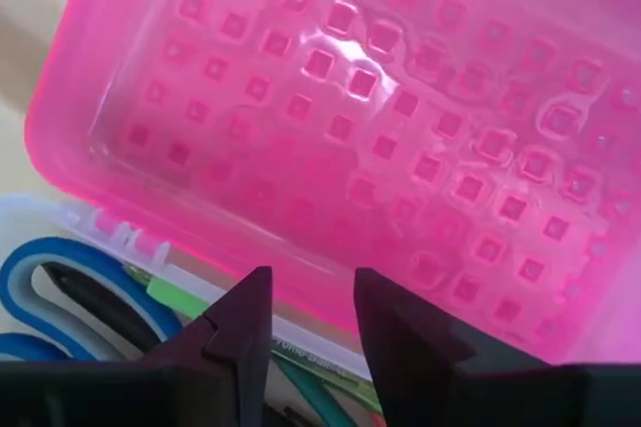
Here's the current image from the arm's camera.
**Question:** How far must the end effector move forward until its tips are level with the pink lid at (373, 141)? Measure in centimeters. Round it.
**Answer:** 5 centimeters

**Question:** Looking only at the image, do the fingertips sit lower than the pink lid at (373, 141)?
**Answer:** yes

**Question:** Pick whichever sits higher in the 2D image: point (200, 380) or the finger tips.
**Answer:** the finger tips

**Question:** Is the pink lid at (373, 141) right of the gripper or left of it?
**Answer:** right

